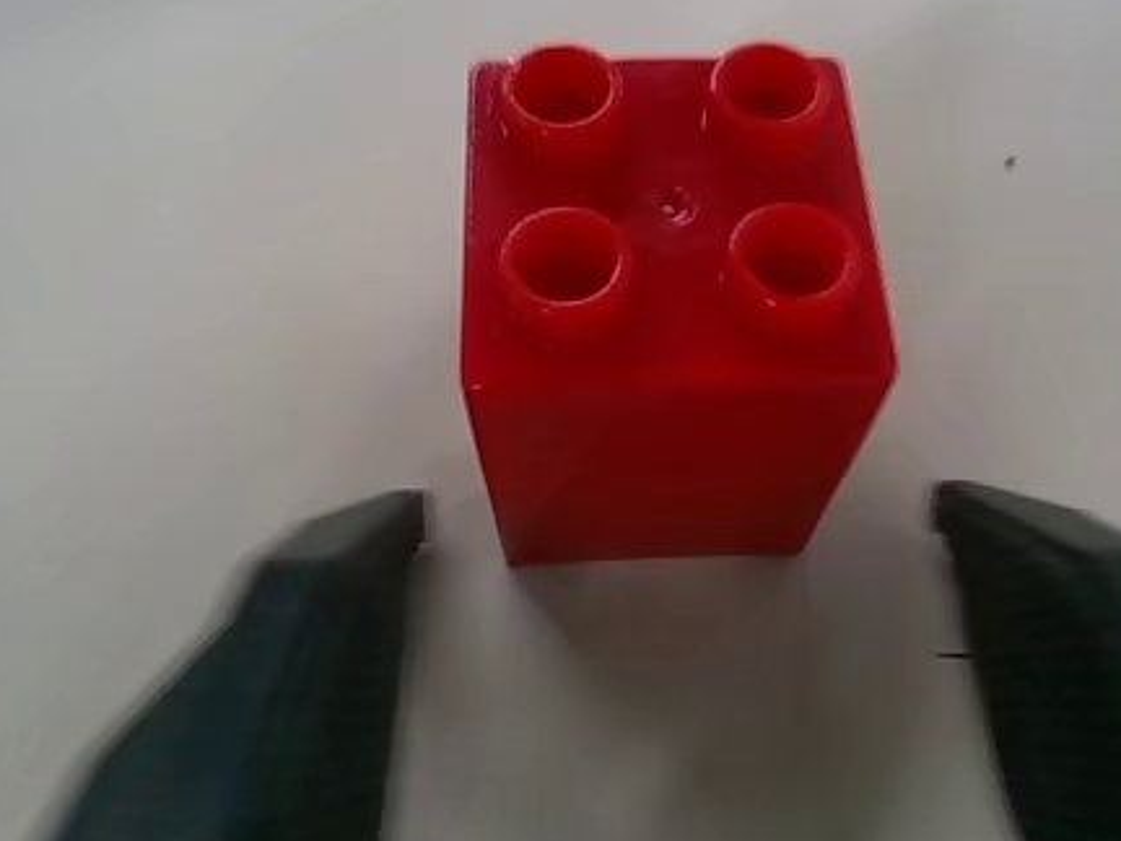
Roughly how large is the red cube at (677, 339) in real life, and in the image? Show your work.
Actual size ~ 4.9 cm
Endpoints: (674, 61), (680, 555)
Apparent size = sqrt((680 - 674)**2 + (555 - 61)**2) = 494 px
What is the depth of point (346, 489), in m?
0.113
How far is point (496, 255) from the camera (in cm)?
8.6
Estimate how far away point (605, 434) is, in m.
0.087
